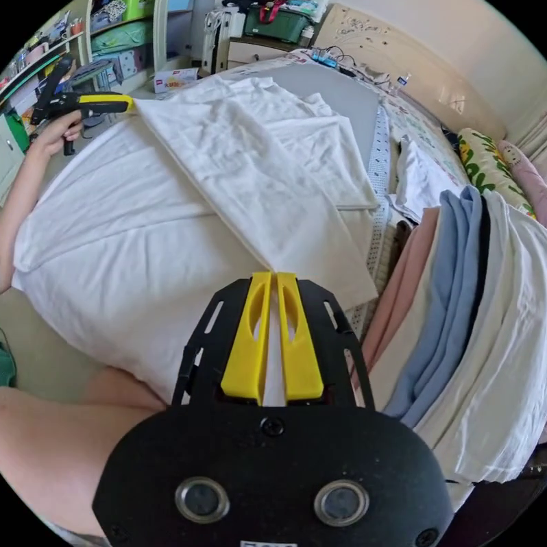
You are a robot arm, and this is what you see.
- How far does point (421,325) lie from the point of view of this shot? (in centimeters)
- That's 22.2cm.
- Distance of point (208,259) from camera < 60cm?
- Yes
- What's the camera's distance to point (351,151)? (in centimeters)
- Its depth is about 41.4cm.
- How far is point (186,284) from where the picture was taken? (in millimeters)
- Somewhere near 241mm.
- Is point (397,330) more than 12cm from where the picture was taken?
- Yes
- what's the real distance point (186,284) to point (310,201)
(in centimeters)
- Somewhere around 24.1cm.
